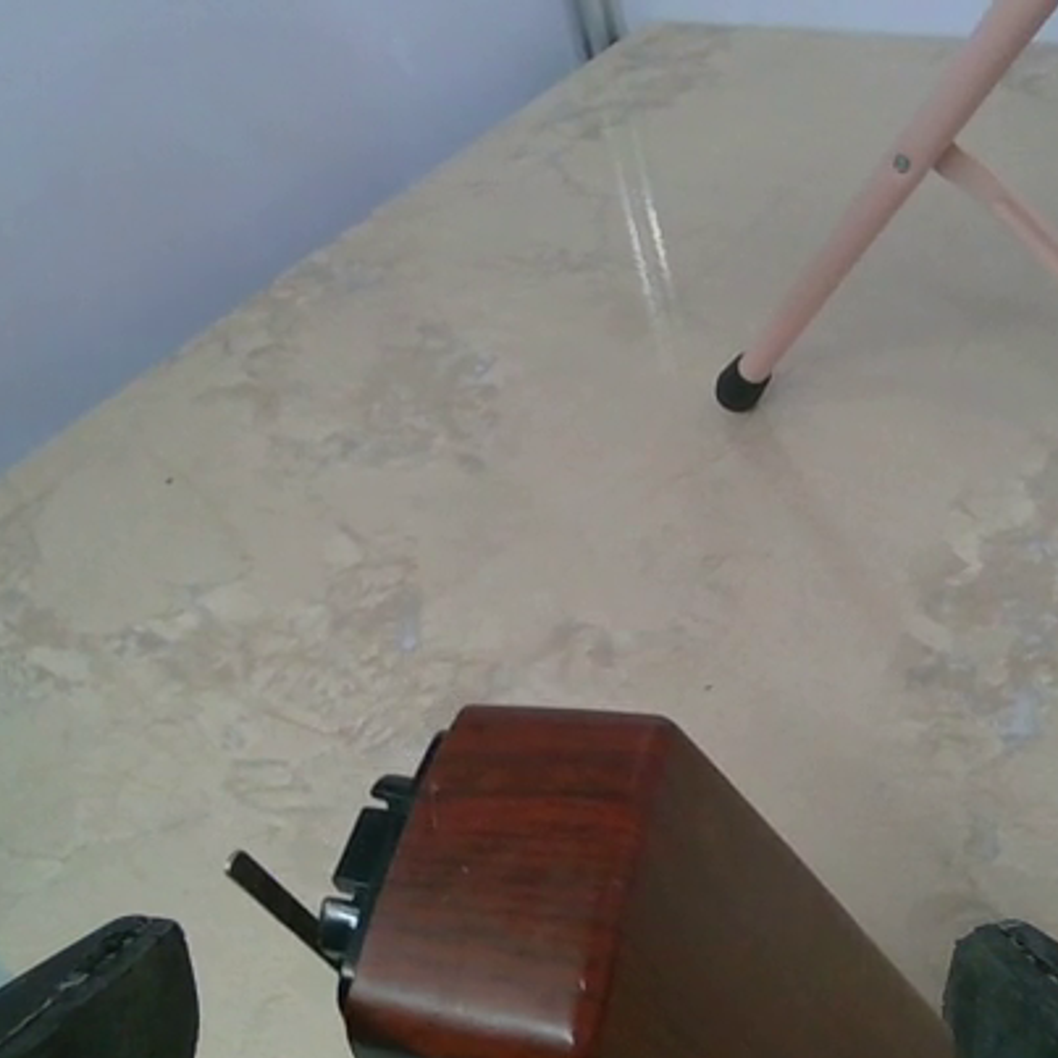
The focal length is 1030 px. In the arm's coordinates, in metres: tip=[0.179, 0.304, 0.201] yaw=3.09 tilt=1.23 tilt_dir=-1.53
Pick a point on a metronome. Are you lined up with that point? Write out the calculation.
Metronome: pixel (615, 1001)
Spot straight below the gripper: (569, 982)
Gap right in the image ~ 0.005 m
Gap up in the image ~ -0.004 m
Image right, in the arm's axes = (cos(yaw), sin(yaw)) = (cos(3.09), sin(3.09)) = (-0.999, 0.052)
Image up, in the arm's axes = (-sin(yaw), cos(yaw)) = (-0.052, -0.999)
Move = gap right * image right + gap up * image up = 0.005 * (-0.999, 0.052) + (-0.004) * (-0.052, -0.999) = (-0.005, 0.004) m
Target = tip + move = (0.179, 0.304) + (-0.005, 0.004) = (0.174, 0.308) m
Length of the move = sqrt((-0.005)**2 + 0.004**2) = 0.006 m
Lined up (within 0.02 m)? 0.006 < 0.02, so yes
